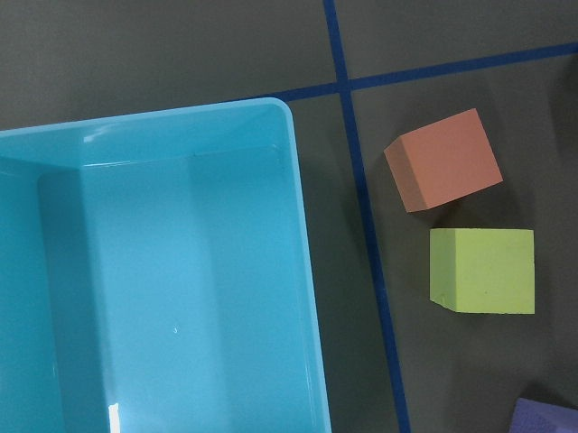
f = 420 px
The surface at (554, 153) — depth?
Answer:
around 0.380 metres
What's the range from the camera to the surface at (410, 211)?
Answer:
around 0.366 metres
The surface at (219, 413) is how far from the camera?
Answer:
around 0.373 metres
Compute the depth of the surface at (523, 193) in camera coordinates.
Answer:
around 0.379 metres
